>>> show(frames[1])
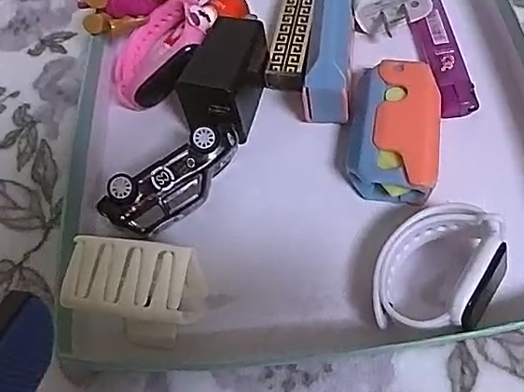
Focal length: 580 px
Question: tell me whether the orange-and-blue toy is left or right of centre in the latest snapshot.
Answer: right

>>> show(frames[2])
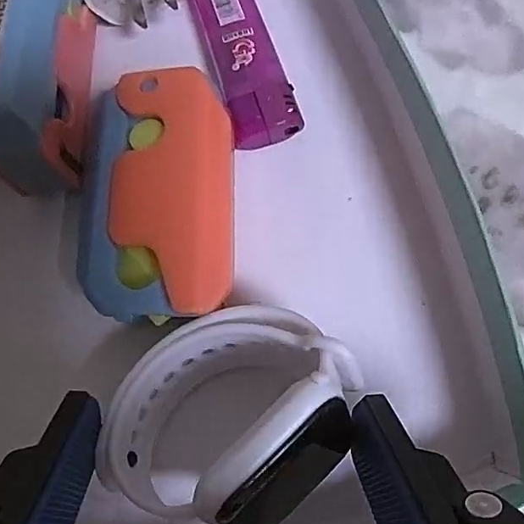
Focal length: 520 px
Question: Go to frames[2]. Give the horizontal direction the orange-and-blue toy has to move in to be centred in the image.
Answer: right

